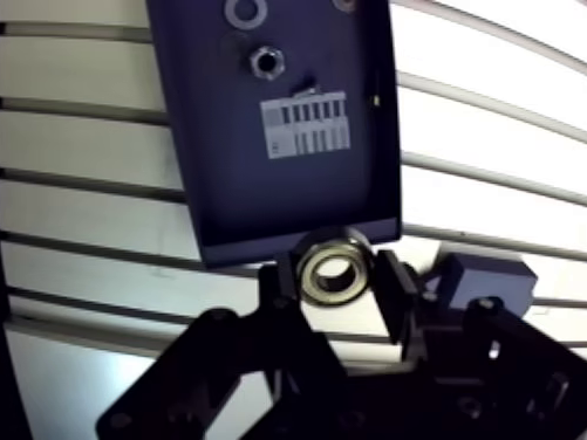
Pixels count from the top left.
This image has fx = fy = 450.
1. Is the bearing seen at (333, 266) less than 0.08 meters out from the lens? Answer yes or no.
no
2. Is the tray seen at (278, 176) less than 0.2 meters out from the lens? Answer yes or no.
no
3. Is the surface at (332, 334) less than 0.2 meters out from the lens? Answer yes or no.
no
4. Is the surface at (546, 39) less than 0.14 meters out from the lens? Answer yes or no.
no
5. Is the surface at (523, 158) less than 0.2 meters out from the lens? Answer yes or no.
no
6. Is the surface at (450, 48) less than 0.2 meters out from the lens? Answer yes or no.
no
